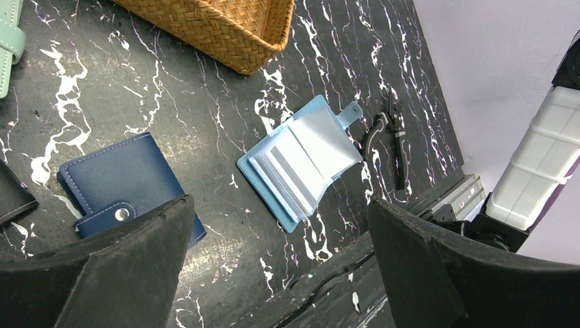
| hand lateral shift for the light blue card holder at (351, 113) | 90 mm to the right |
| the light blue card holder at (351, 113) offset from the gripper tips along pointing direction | 222 mm |
